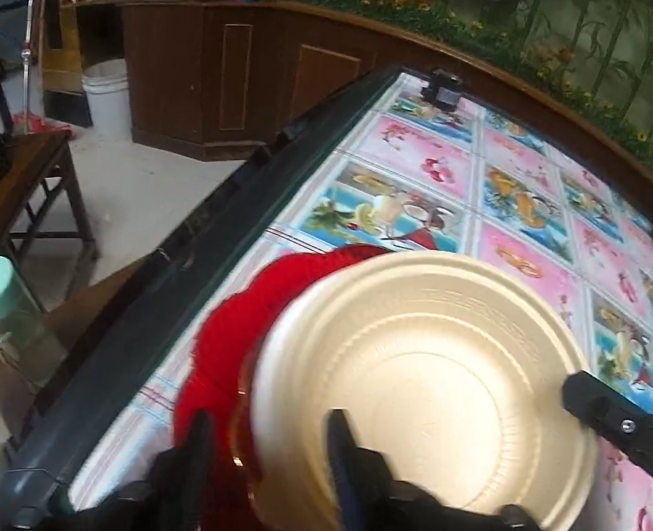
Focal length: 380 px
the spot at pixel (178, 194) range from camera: 1.38 metres
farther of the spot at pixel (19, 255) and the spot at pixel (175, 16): the spot at pixel (175, 16)
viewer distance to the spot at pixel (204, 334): 0.16 metres
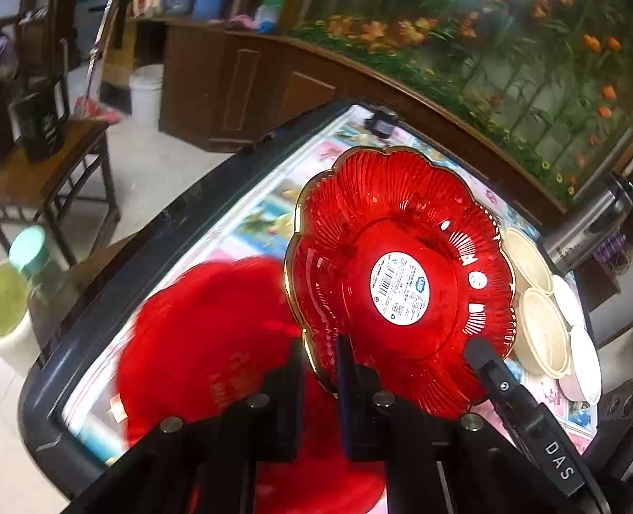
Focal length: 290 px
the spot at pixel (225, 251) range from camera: 0.26 metres
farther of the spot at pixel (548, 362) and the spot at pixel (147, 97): the spot at pixel (147, 97)
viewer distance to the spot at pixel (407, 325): 0.16 metres
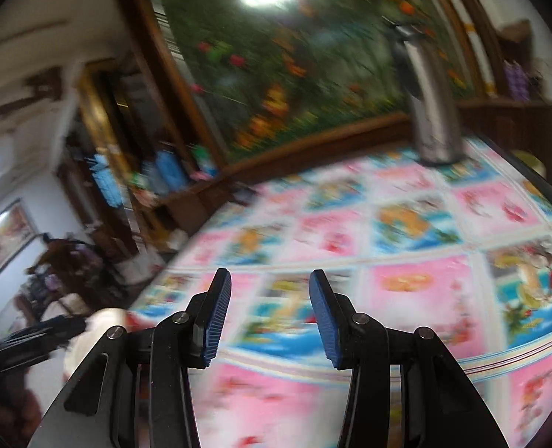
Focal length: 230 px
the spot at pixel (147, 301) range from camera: 0.40 metres
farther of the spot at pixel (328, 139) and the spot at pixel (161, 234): the spot at pixel (161, 234)
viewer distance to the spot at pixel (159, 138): 1.95 metres
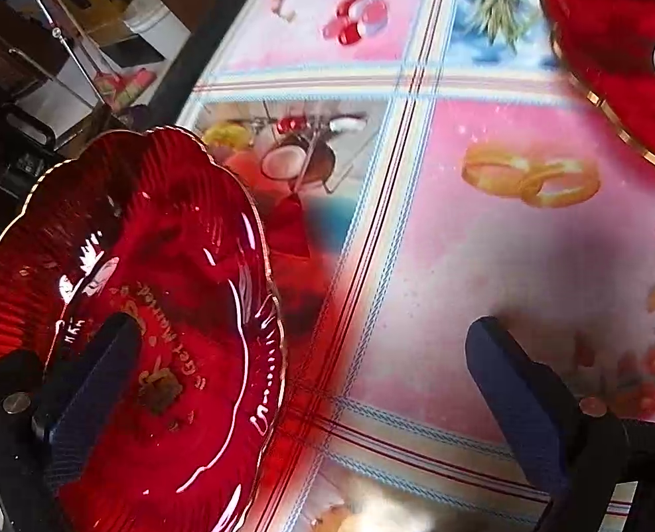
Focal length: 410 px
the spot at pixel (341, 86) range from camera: 0.18 metres
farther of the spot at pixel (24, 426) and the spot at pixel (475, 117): the spot at pixel (475, 117)
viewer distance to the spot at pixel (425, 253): 0.14 metres
